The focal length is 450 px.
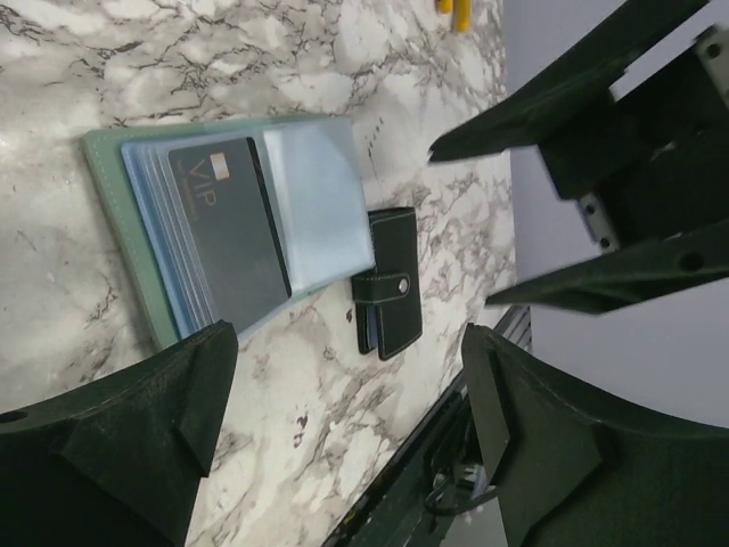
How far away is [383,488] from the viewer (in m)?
0.379

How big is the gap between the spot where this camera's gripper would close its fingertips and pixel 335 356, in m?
0.161

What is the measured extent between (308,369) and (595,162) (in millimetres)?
201

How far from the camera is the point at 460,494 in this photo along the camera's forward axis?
0.483m

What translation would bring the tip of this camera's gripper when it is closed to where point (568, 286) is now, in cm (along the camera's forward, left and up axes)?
(4.4, -9.4, 1.6)

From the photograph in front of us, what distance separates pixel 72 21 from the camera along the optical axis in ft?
0.530

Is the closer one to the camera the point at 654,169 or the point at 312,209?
the point at 654,169

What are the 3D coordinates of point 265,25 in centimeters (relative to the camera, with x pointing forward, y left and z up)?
(24.2, 5.6, 13.8)

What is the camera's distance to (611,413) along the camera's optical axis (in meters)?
0.075

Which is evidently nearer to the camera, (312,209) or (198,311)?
(198,311)

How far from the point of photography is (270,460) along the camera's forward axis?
256 mm

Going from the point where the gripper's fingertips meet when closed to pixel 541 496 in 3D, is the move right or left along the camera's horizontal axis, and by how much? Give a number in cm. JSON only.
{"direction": "right", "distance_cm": 3.9}

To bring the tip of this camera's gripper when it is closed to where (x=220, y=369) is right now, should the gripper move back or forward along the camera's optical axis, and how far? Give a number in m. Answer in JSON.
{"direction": "back", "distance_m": 0.019}

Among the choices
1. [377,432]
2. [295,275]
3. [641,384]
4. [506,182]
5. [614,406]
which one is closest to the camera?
[614,406]

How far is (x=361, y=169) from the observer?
1.070 ft

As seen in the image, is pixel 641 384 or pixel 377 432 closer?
pixel 377 432

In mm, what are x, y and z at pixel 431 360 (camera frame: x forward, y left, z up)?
(442, -62, -81)

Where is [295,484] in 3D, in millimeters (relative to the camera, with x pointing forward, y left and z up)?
(276, 45, -128)

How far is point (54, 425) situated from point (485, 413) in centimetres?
9.7

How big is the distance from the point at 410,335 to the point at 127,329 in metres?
0.218

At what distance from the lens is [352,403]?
0.326m

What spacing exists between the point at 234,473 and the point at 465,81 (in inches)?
17.87

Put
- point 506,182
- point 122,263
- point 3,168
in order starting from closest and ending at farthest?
point 3,168, point 122,263, point 506,182

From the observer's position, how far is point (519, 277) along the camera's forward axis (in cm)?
73.0

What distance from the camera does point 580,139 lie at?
232 mm

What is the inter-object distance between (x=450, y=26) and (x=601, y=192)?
31.0 centimetres

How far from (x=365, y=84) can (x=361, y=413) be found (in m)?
0.243
